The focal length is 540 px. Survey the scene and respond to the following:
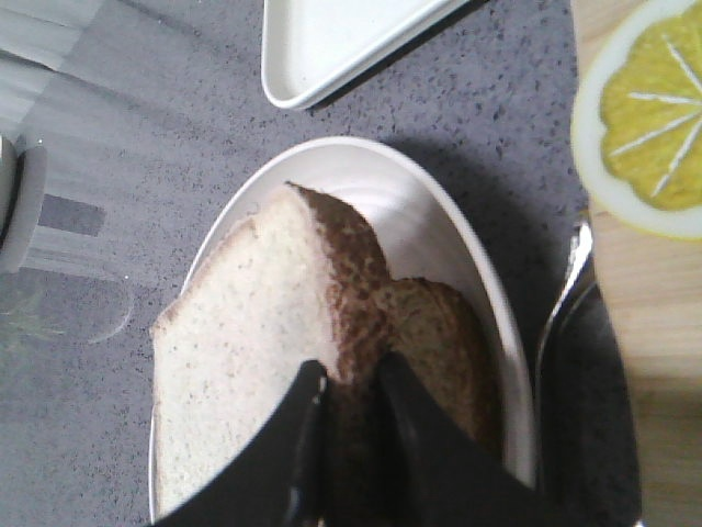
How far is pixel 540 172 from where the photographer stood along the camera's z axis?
161 millimetres

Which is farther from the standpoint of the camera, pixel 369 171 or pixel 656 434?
pixel 369 171

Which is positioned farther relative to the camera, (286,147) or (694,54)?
(286,147)

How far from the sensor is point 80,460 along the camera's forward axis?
37.7cm

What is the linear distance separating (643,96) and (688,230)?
3.3cm

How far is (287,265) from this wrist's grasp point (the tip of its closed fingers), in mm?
37

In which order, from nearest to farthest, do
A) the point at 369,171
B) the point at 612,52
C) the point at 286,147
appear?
the point at 612,52
the point at 369,171
the point at 286,147

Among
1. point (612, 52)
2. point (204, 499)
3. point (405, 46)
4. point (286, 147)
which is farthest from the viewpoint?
point (286, 147)

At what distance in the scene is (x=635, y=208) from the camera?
0.392ft

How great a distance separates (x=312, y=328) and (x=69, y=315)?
0.427 meters

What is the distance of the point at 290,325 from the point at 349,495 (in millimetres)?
45

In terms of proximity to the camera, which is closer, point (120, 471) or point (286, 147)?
point (286, 147)

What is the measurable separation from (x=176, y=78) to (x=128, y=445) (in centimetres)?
25.8

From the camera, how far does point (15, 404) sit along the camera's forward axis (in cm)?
54.7

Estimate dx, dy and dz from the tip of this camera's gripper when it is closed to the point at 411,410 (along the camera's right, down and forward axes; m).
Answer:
(0.008, -0.006, -0.028)

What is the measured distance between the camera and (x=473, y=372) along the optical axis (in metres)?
0.140

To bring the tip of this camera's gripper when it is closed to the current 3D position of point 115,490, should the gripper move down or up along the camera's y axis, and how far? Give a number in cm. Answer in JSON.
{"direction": "down", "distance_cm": 11.1}

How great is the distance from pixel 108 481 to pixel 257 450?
312 millimetres

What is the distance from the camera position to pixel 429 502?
0.064 meters

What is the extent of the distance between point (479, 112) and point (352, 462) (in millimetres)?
129

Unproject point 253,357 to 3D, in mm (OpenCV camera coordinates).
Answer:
(-25, 29, 146)

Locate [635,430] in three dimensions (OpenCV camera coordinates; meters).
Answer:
(0.060, 0.037, 0.114)

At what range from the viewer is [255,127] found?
0.982ft

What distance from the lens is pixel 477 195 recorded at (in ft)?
0.580

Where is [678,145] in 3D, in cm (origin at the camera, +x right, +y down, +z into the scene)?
(7.0, -2.2, 11.6)

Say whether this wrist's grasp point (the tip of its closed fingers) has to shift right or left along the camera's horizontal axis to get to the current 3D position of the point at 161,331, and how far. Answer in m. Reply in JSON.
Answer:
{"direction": "left", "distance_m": 0.075}

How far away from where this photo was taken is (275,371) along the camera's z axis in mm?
136
